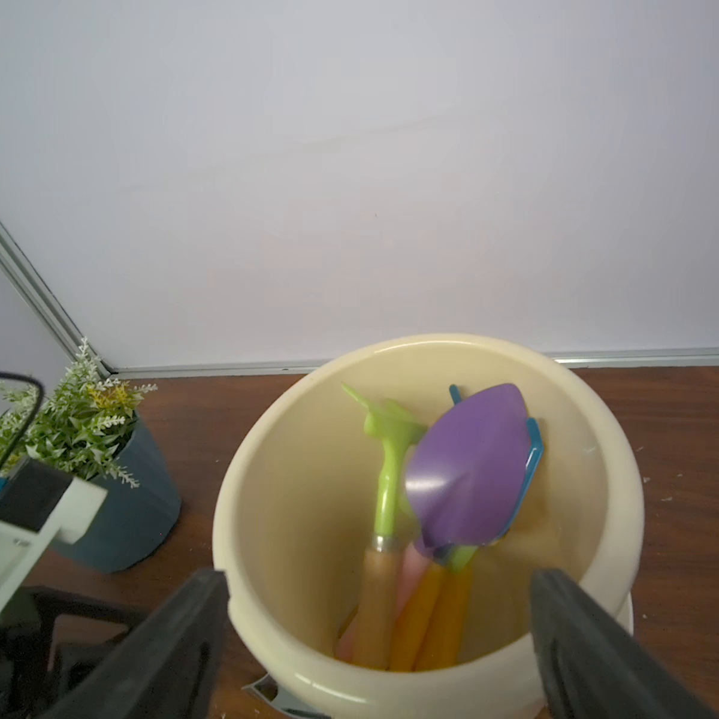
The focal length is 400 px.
[request] is the potted plant left or right of the purple trowel in this picture?
[reply] left
[request] Quick check: is the purple trowel more than 8 inches wide?
[reply] no
